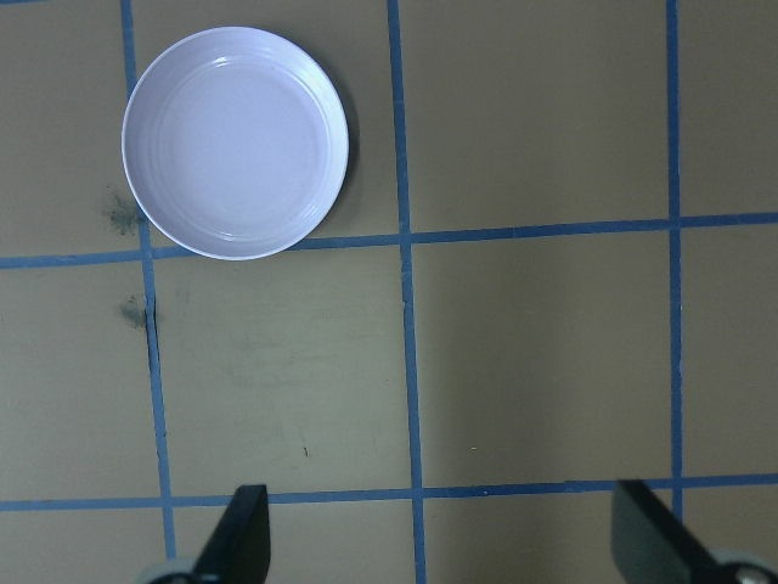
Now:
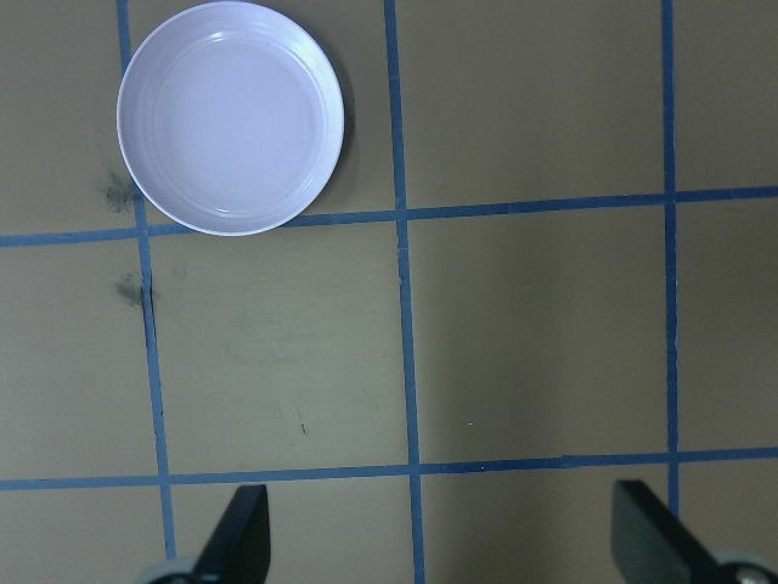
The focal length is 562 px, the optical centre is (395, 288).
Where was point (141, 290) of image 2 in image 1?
[145, 312]
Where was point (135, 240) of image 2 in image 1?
[139, 262]
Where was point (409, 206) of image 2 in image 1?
[412, 230]
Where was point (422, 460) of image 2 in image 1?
[425, 484]
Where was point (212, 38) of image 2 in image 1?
[217, 62]
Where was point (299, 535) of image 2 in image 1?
[301, 559]
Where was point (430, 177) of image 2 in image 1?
[434, 201]
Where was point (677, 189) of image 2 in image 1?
[682, 214]
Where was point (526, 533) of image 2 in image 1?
[530, 558]
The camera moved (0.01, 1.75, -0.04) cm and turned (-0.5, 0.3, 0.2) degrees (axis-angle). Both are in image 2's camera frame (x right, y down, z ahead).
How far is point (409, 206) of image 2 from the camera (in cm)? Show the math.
Match in image 1: (412, 230)
Lens distortion: small
With the camera's turn undone = (412, 230) rotated by (0.5, -0.3, -0.2) degrees = (409, 225)
Disparity in y = 225 − 206 = 19 px
Pixels from centre = 225 − 288 = -63 px
Depth = (focal length × move down − pixels from centre × move ahead) ÷ disparity = (562 × 1.75 − (-63) × (-0.04)) ÷ 19 = (983.5 − 2.52) ÷ 19 = 980.98 ÷ 19 = 51.6 cm
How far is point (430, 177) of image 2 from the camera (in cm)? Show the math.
Match in image 1: (434, 201)
Lens distortion: small
With the camera's turn undone = (434, 201) rotated by (0.5, -0.3, -0.2) degrees = (431, 196)
Disparity in y = 196 − 177 = 19 px
Pixels from centre = 196 − 288 = -92 px
Depth = (focal length × move down − pixels from centre × move ahead) ÷ disparity = (562 × 1.75 − (-92) × (-0.04)) ÷ 19 = (983.5 − 3.68) ÷ 19 = 979.82 ÷ 19 = 51.6 cm
